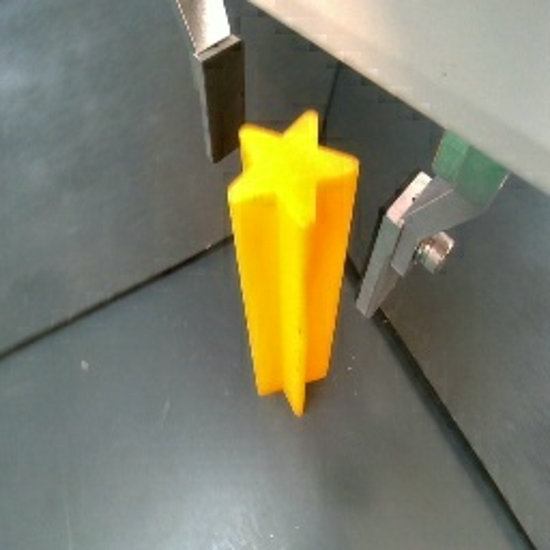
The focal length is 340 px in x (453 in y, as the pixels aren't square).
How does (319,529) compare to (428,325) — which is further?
(428,325)

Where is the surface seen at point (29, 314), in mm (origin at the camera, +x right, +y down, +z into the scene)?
(-195, 23, 272)

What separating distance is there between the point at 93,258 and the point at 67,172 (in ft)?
0.180

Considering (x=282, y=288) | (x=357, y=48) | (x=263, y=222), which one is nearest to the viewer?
(x=357, y=48)

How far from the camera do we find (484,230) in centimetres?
22.4

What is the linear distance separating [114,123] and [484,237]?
0.285 metres

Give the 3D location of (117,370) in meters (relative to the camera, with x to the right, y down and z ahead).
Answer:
(-0.120, 0.055, 0.265)

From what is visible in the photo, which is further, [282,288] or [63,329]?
[63,329]

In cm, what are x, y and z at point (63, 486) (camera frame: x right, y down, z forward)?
(-14.0, 10.8, 22.8)

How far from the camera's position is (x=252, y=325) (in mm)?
188

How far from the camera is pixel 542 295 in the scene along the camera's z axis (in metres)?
0.200

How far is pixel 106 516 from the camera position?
0.717 feet

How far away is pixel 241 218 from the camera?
135 mm

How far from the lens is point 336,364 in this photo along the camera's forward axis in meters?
0.259

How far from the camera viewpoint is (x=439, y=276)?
0.786 feet

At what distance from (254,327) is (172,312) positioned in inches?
4.80

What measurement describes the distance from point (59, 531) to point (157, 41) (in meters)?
0.280

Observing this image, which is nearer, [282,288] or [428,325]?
[282,288]

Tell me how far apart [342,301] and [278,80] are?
15.8 centimetres

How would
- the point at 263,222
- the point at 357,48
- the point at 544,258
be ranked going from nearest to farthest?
1. the point at 357,48
2. the point at 263,222
3. the point at 544,258

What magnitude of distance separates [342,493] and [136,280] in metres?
0.208

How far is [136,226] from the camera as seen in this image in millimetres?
288

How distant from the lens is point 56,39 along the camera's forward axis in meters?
0.256
